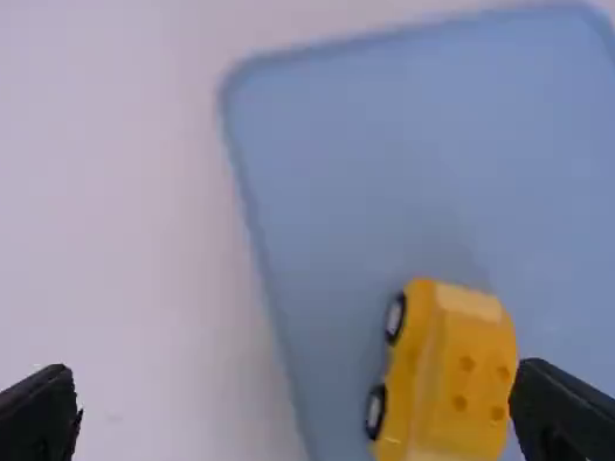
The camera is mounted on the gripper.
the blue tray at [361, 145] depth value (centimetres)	28
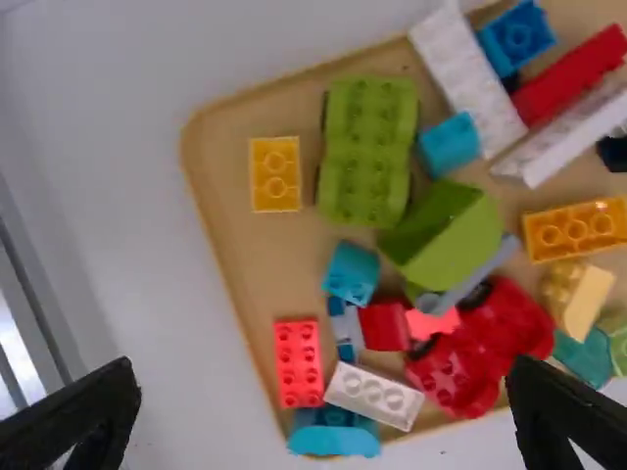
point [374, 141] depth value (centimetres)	24
